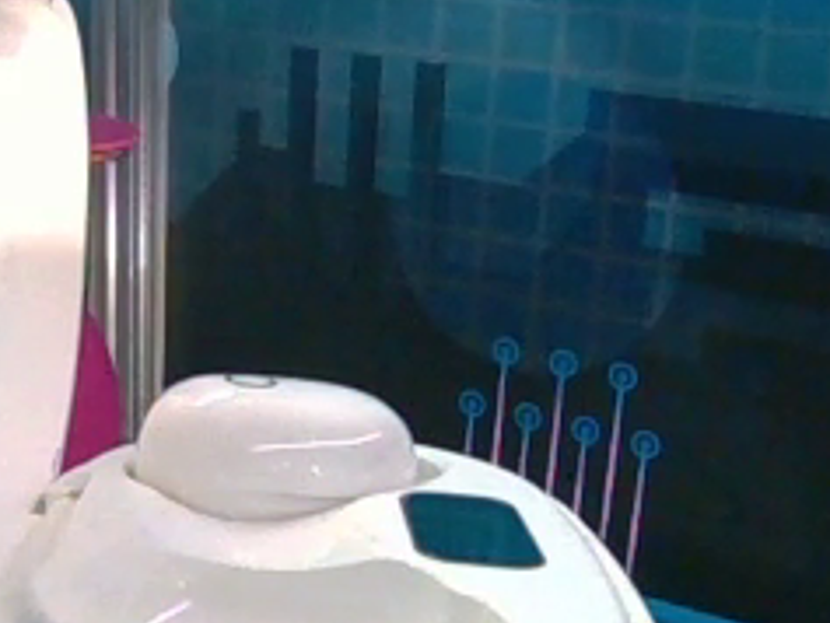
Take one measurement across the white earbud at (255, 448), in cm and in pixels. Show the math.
Actual size ≈ 1.9 cm
Endpoints: (138, 448), (415, 448)
Size in pixels = 415 − 138 = 277 px
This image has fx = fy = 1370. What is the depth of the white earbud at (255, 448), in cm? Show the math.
Distance from the camera = focal length × actual size / size in pixels = 1370 × 1.9 / 277 = 9.4 cm
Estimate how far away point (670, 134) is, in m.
0.756
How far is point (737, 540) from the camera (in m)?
0.790
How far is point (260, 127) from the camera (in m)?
0.885
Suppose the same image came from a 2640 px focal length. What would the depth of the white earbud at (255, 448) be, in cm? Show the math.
Distance from the camera = focal length × actual size / size in pixels = 2640 × 1.9 / 277 = 18.1 cm
